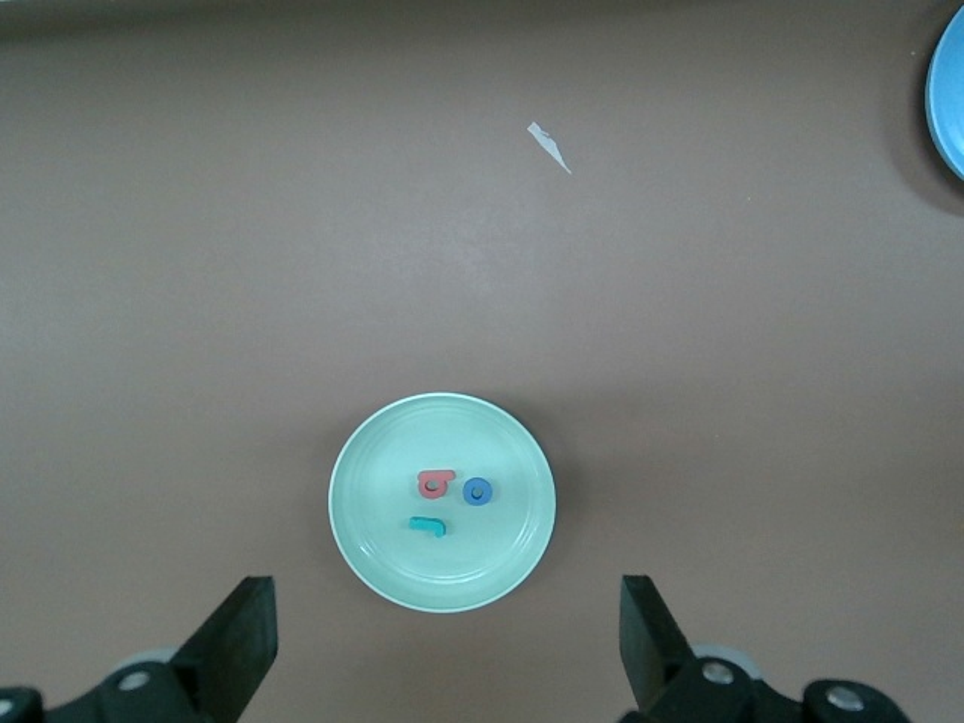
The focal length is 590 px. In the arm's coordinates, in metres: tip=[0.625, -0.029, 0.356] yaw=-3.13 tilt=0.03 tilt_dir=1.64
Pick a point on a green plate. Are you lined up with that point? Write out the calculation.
Green plate: at (384, 497)
Going straight down, the gripper lands at: (474, 395)
Error right in the image ~ -0.083 m
Error up in the image ~ -0.096 m
Image right, in the arm's axes = (cos(yaw), sin(yaw)) = (cos(-3.13), sin(-3.13)) = (-1.000, -0.012)
Image up, in the arm's axes = (-sin(yaw), cos(yaw)) = (0.012, -1.000)
Move = error right * image right + error up * image up = -0.083 * (-1.000, -0.012) + (-0.096) * (0.012, -1.000) = (0.082, 0.097) m
Target = tip + move = (0.625, -0.029) + (0.082, 0.097) = (0.707, 0.068) m
Length of the move = sqrt(0.082**2 + 0.097**2) = 0.127 m
Lined up (within 0.02 m)? 0.127 >= 0.02, so no
